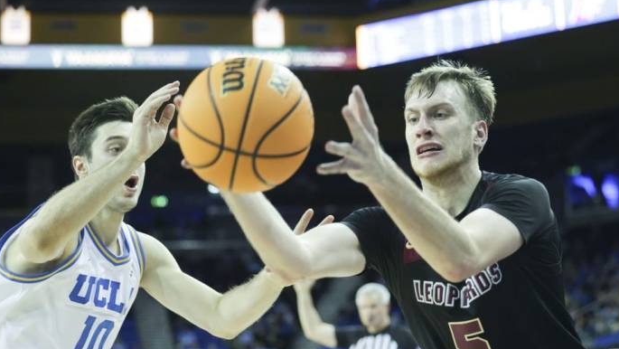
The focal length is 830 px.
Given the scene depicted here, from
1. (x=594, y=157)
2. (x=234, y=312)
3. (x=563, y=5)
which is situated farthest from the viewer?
(x=594, y=157)

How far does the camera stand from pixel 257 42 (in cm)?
1772

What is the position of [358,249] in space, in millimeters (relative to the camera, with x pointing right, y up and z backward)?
(224, -346, -3802)

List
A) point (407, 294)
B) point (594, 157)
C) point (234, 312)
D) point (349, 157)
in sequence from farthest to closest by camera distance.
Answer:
point (594, 157) > point (234, 312) > point (407, 294) > point (349, 157)

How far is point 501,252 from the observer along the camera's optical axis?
3.12m

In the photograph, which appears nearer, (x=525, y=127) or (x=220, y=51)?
(x=220, y=51)

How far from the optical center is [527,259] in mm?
3448

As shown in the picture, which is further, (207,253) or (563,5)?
(207,253)

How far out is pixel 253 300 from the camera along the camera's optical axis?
436 centimetres

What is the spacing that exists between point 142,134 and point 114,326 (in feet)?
3.89

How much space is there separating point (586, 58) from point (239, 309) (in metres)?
16.6

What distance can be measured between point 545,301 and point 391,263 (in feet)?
2.35

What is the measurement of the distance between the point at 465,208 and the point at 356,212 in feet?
1.83

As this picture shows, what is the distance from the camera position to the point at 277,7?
2007cm

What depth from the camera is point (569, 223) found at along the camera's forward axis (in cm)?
2243

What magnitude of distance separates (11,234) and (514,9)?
14023mm

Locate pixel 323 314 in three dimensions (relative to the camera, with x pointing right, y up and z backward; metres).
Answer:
(0.39, -3.96, -23.56)

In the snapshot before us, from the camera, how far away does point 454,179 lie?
3.72 metres

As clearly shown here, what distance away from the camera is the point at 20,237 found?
154 inches

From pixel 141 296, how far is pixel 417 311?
20.0 metres

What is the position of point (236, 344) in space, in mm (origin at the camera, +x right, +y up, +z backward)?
(-1784, -4131, -20277)

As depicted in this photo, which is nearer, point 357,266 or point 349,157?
point 349,157

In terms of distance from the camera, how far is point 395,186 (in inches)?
110
